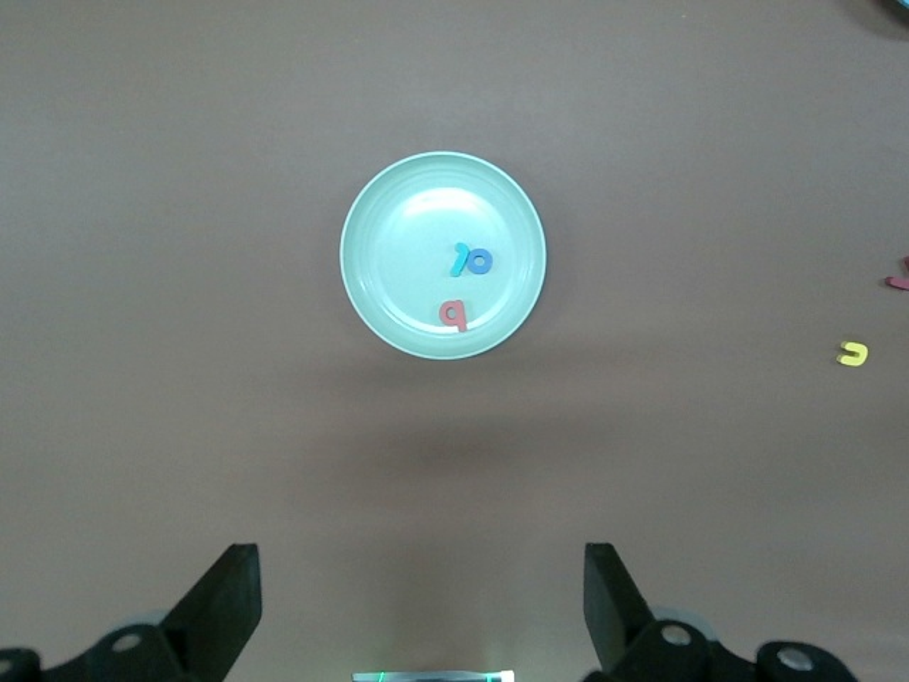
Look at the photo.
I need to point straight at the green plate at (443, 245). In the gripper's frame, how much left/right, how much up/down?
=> Left 0.2 in, up 5.1 in
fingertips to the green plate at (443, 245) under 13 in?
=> No
